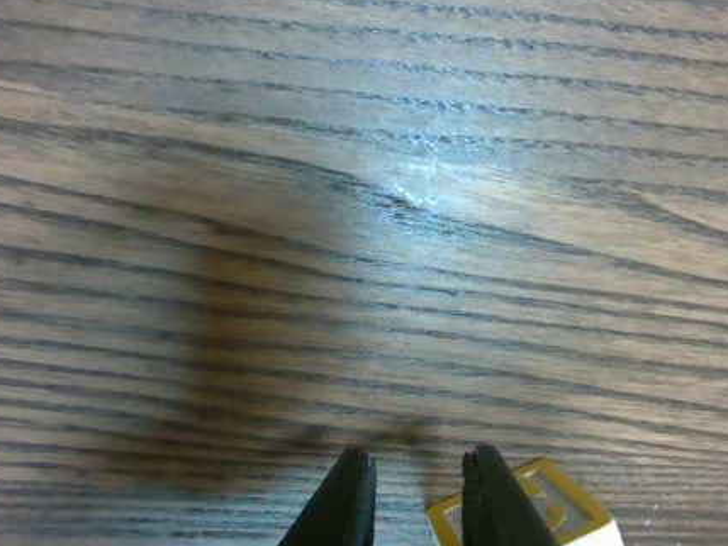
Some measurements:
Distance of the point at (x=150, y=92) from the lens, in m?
0.107 meters.
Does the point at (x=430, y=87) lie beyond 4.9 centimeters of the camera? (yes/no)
Yes.
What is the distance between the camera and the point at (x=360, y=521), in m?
0.074 meters.
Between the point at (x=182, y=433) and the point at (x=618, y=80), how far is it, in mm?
117 millimeters.
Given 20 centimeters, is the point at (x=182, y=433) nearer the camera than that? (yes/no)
Yes.
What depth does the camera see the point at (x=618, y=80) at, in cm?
11.7 centimeters.
